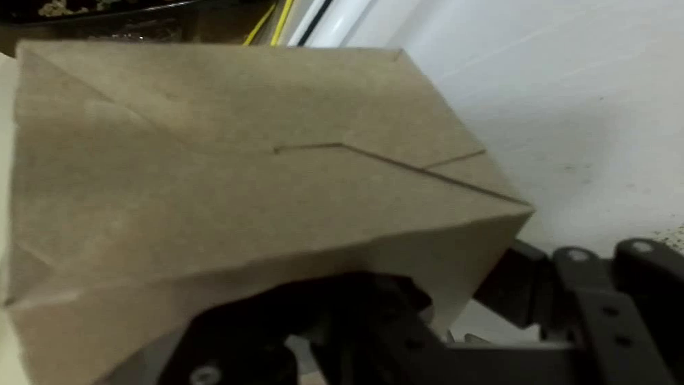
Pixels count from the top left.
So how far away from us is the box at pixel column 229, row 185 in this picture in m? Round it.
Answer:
0.11 m
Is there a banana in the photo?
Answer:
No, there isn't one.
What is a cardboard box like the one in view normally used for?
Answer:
Holding or packing things.
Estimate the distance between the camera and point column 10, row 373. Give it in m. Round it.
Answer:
0.32 m
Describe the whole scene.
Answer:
A plain brown cardboard box with folded flaps fills much of the view, with black gripper parts in front of it along the bottom. A white surface is on the right, and a dark object and some yellow strips are behind the box at the top.
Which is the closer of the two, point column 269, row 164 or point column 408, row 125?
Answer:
point column 269, row 164
